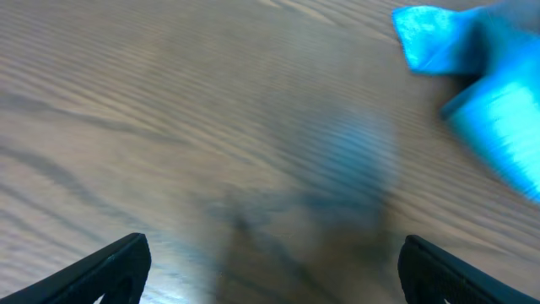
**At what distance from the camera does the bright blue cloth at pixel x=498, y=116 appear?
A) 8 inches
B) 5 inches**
A

